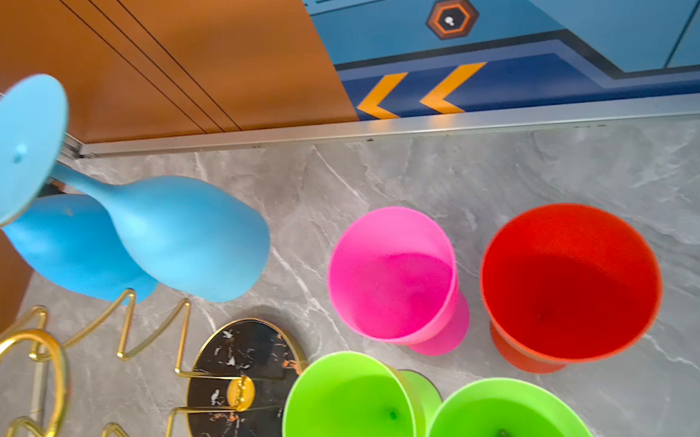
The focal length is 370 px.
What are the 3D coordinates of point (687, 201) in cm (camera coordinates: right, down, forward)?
(29.8, -1.3, 34.3)

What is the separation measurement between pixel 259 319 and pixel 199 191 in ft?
0.690

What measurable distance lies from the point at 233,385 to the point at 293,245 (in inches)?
6.63

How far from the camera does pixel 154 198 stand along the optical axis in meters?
0.231

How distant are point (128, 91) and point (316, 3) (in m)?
0.349

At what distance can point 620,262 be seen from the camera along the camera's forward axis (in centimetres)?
22.0

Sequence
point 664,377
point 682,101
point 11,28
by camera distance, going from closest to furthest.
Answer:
point 664,377 → point 682,101 → point 11,28

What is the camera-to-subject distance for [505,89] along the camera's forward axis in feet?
1.423

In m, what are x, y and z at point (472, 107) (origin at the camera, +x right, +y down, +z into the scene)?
(0.147, -0.124, 0.468)

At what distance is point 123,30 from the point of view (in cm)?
44.7

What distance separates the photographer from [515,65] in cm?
40.3

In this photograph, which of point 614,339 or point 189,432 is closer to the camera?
point 614,339

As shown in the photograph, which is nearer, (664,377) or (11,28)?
(664,377)

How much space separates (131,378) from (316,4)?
48.7cm

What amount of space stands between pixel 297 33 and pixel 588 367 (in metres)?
0.412

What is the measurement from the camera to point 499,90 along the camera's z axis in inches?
17.23

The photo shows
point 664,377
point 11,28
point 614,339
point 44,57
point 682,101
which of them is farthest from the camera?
point 44,57

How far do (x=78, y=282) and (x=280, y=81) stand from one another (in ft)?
1.041

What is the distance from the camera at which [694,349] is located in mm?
302

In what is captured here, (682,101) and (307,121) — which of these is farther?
(307,121)

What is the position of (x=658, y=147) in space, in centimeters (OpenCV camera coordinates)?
(29.0, -6.1, 36.8)

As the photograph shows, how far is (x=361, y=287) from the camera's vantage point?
277mm

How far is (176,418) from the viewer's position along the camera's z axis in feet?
1.427
